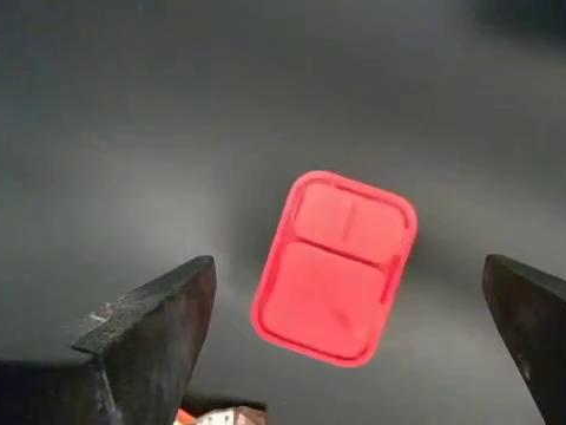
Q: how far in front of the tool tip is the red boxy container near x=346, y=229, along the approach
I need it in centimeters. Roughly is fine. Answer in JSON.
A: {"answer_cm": 4}
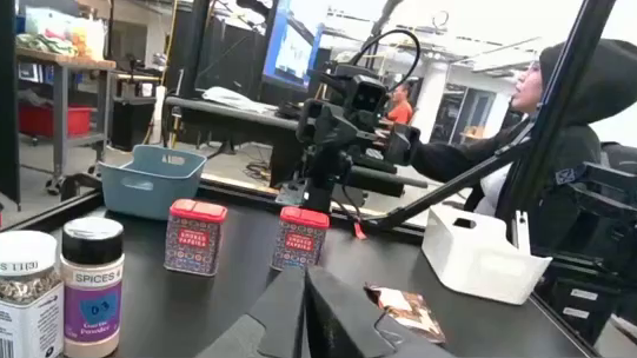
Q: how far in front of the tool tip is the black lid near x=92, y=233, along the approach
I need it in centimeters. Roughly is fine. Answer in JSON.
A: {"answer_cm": 16}
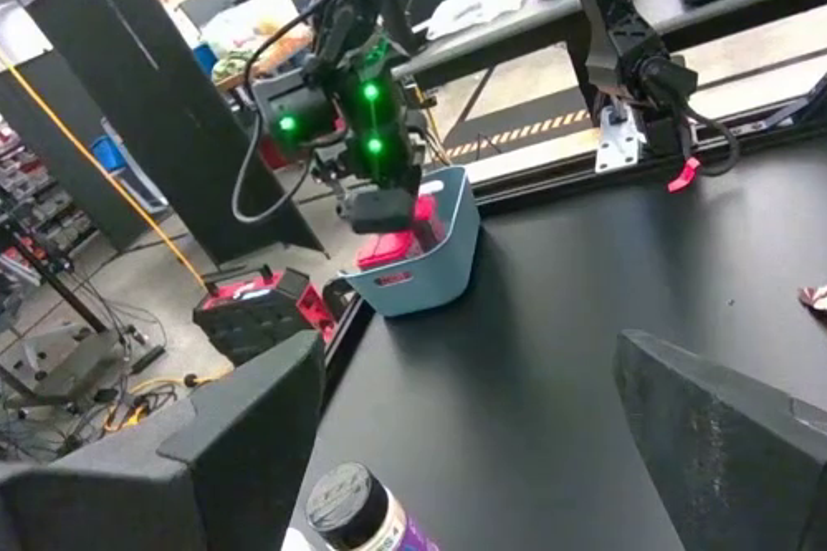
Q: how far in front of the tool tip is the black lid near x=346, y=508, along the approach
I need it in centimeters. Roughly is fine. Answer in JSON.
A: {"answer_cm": 13}
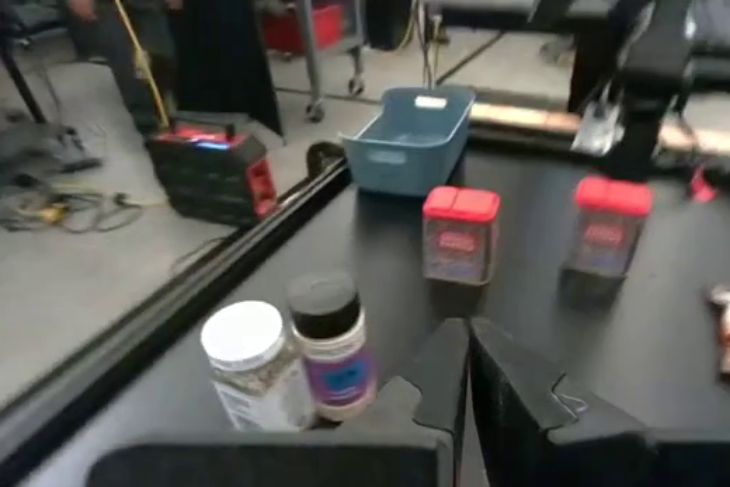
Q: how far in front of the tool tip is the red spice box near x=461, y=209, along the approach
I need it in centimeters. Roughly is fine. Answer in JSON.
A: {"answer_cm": 30}
